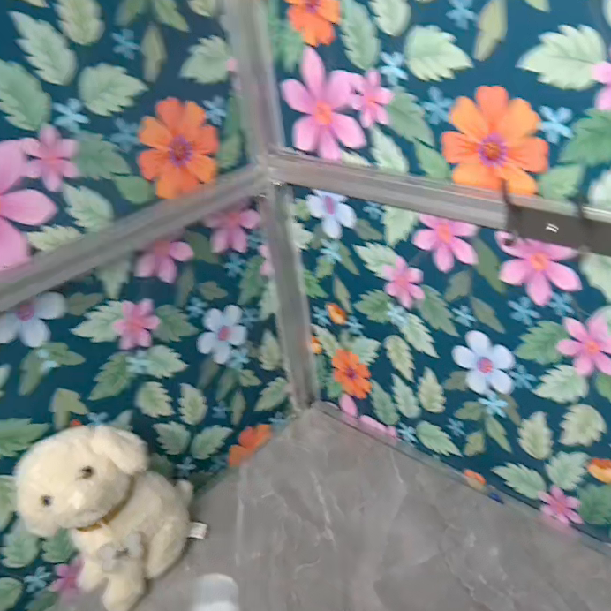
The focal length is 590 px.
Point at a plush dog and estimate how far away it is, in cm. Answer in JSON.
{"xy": [86, 486], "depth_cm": 70.0}
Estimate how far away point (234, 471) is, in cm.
94.7
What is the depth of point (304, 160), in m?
0.804
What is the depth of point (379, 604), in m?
0.738
